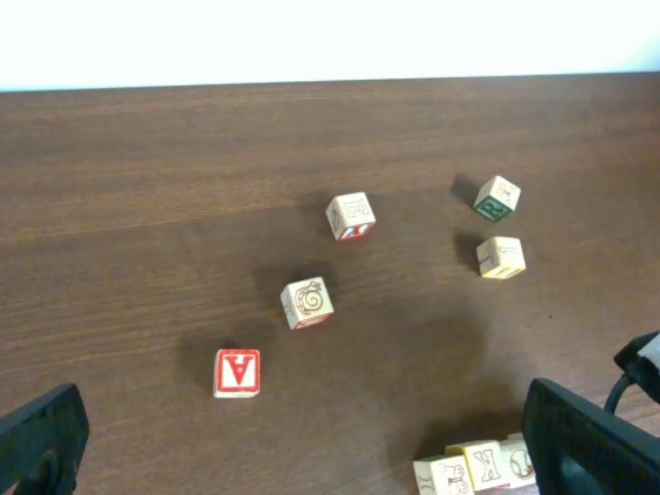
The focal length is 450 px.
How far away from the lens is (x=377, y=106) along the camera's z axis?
0.506m

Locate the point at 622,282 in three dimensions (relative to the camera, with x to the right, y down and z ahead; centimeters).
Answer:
(32.0, 3.9, 50.2)

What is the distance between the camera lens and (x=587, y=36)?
579 millimetres

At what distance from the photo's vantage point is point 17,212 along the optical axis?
34.0cm

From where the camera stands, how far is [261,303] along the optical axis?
0.370 m

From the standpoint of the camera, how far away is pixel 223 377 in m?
0.306

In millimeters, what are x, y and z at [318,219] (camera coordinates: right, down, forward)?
(-11, -26, 420)

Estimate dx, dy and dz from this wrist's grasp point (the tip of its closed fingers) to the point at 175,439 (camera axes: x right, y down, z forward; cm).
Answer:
(-10.3, 10.1, 21.3)

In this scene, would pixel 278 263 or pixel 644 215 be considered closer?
pixel 278 263

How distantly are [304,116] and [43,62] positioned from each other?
0.243 meters

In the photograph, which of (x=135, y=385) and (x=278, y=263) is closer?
(x=135, y=385)

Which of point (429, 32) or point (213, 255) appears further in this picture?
point (429, 32)

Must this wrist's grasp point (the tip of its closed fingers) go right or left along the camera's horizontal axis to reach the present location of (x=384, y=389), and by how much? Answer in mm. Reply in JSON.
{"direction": "right", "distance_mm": 50}

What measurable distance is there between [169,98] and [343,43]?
18.5cm

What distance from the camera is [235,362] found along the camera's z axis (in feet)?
1.025

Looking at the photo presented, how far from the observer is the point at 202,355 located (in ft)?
1.108

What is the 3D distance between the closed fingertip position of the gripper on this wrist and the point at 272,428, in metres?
0.260

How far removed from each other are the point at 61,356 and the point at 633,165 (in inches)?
26.84

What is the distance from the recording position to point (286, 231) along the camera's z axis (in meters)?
0.404

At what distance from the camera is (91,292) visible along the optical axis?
1.089 feet

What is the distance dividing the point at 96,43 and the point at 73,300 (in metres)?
0.221

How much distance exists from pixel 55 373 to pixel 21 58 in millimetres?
265

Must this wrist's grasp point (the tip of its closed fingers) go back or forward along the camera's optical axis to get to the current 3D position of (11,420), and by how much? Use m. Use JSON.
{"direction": "back", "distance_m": 0.023}

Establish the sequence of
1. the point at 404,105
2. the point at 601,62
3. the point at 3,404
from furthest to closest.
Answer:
1. the point at 601,62
2. the point at 404,105
3. the point at 3,404

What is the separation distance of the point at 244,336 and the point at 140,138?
0.206 metres

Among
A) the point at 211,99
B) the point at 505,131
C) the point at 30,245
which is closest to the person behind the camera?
the point at 30,245

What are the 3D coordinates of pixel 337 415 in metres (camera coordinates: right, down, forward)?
(0.006, 0.132, 0.349)
